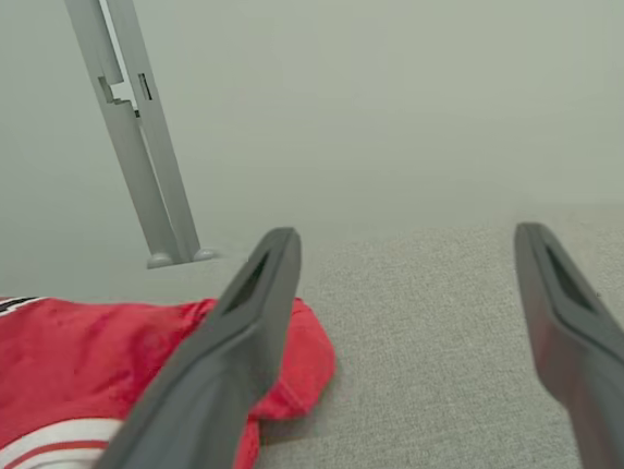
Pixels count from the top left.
Find the distance between the spot at column 198, row 386 and the spot at column 338, row 166. Use meters. Format: JSON
=> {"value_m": 0.713}
How far is the spot at column 549, row 144 to the spot at column 359, row 24 in meters? Format: JSON
=> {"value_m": 0.340}
Could you estimate how far the spot at column 338, row 166 is from the camera in meters? Format: JSON
=> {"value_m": 0.779}
If you measured straight from the spot at column 70, row 274 to the spot at column 78, row 200 with a ruler, what would you get in meters? Format: JSON
=> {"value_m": 0.121}
Relative to the spot at column 198, row 386, how far back does the spot at column 78, row 200 sit in meters? Format: JSON
=> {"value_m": 0.724}
